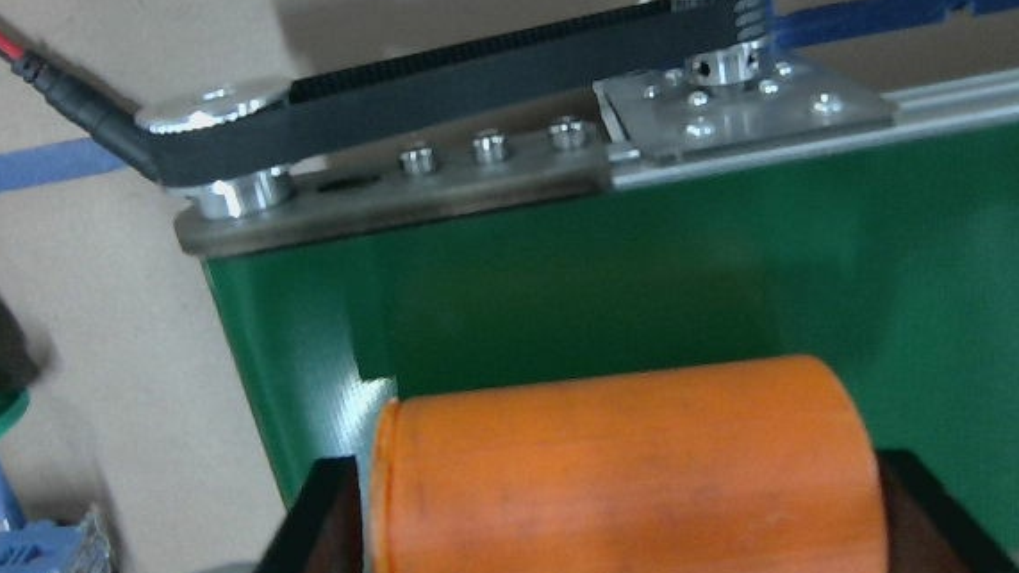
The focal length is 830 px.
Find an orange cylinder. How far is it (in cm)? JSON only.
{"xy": [718, 482], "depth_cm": 13.4}
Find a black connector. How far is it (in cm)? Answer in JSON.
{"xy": [70, 95], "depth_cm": 20.4}
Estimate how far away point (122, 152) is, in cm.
20.8
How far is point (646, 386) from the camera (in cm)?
15.0
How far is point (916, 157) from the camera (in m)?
0.15
